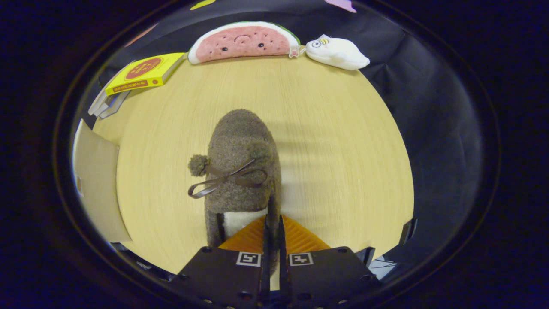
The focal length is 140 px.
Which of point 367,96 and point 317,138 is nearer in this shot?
point 317,138

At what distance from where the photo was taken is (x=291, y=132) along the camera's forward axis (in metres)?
0.209

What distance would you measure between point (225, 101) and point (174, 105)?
11.5 centimetres

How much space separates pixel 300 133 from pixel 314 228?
16.2cm

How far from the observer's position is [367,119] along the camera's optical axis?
260 millimetres

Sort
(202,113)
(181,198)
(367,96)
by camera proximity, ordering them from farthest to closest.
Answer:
(367,96) > (202,113) > (181,198)

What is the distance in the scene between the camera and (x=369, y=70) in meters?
0.553

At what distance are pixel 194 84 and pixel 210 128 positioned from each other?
0.159 m

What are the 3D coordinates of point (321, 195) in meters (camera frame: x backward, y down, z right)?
(-0.181, 0.063, 0.061)

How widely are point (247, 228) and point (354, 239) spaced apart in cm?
17.9

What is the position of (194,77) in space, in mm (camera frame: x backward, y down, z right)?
(-231, -220, -205)

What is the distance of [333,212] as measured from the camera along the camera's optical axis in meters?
0.174

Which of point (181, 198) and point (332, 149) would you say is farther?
point (332, 149)

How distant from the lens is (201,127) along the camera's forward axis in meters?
0.189

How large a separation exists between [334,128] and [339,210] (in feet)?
0.522

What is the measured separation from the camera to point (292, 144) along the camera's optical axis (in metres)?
0.201

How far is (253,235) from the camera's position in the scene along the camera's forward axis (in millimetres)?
99

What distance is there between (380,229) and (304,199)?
0.188 m

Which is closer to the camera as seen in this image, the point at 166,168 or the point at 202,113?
the point at 166,168

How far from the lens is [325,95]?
261mm

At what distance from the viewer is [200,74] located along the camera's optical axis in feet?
0.775

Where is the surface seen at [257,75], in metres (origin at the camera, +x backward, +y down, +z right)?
(-0.252, -0.206, -0.046)

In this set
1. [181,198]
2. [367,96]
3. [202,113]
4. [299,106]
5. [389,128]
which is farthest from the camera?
[367,96]
